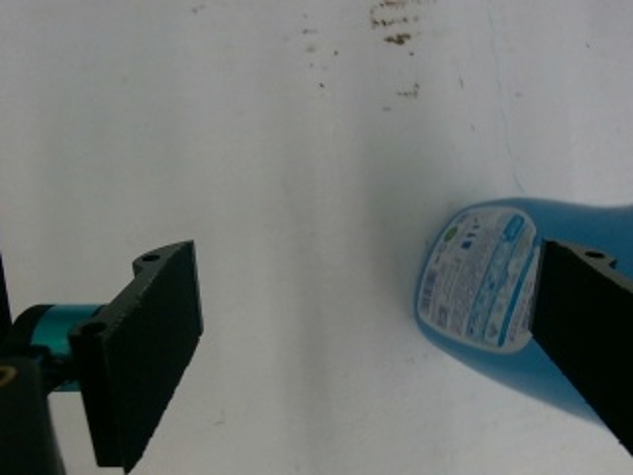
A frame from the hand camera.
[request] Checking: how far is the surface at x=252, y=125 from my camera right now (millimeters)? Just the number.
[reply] 249
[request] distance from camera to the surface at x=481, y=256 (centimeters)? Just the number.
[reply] 20.6
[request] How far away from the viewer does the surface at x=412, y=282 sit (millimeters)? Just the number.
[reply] 262
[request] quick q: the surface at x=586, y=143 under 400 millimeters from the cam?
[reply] Yes.
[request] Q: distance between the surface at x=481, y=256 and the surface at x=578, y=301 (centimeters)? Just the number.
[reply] 12.3
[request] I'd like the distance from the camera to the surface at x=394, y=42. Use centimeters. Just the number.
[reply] 26.0
